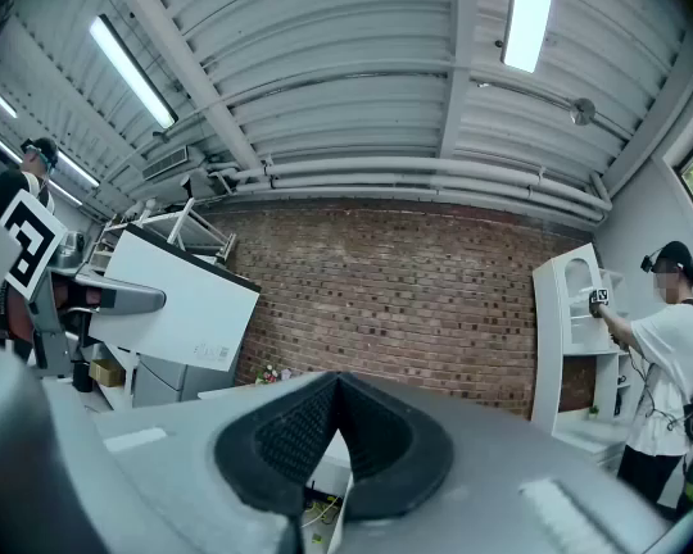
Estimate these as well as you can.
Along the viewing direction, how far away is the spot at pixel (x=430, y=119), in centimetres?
123.6 centimetres
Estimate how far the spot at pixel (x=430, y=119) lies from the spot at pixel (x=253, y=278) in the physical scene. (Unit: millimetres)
2034 millimetres
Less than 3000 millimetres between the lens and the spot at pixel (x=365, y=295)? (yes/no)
yes
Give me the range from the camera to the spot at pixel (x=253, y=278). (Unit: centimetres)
166.2 centimetres
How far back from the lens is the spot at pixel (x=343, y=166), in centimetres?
140.9 centimetres
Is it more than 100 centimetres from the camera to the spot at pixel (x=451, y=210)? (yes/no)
yes
